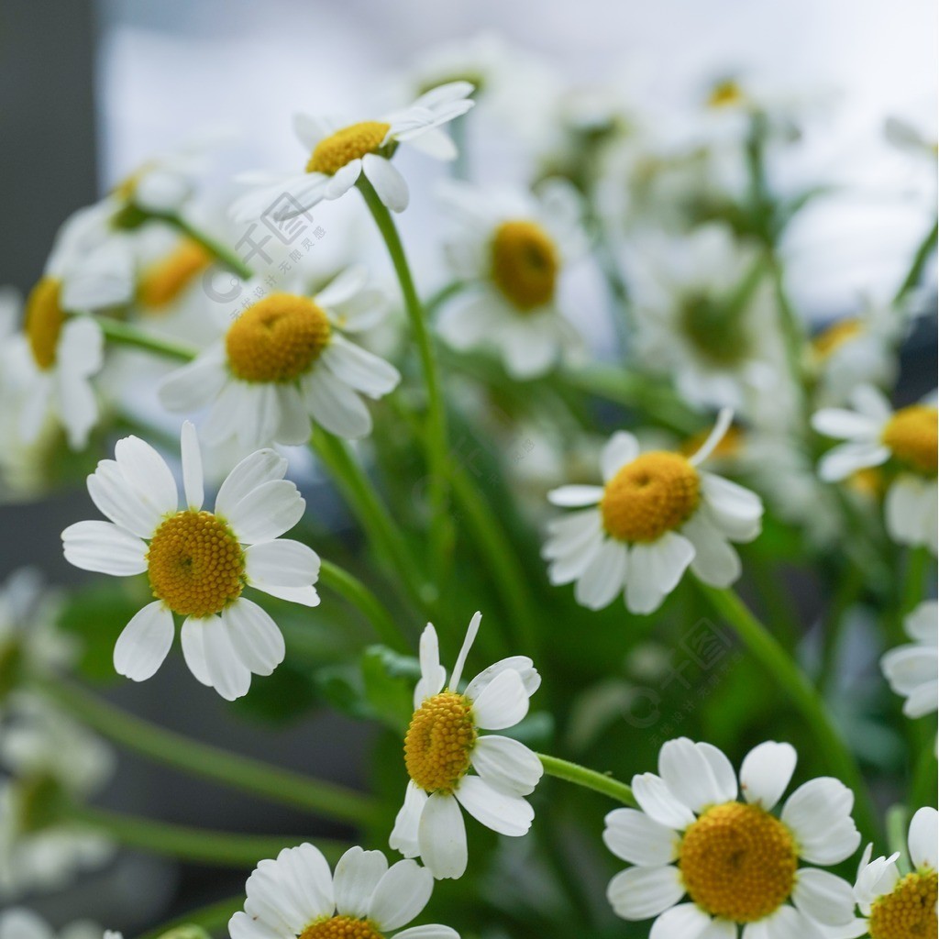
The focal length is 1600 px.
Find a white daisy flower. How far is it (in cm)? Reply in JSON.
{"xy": [197, 559], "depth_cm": 11.9}
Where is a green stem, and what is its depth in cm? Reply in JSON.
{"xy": [430, 379], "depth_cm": 14.5}
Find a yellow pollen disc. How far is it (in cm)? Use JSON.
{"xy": [738, 862], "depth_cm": 11.9}
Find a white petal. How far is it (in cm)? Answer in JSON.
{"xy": [104, 548], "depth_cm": 12.1}
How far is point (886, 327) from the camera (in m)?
0.172
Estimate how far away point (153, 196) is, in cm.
16.4
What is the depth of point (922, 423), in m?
0.147
